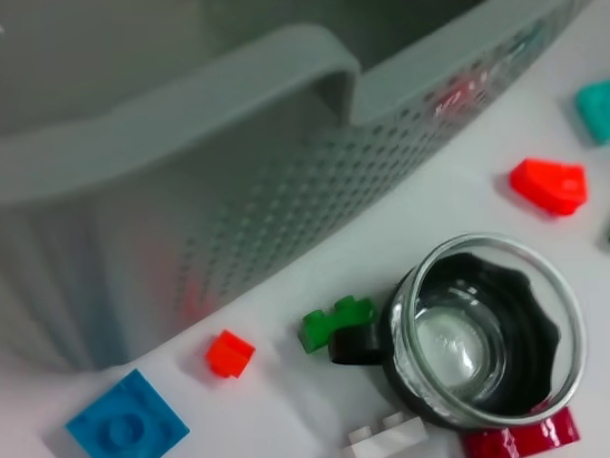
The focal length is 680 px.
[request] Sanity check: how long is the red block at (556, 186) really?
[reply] About 1.4 inches, I think.
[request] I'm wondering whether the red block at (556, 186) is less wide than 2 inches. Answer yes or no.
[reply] Yes
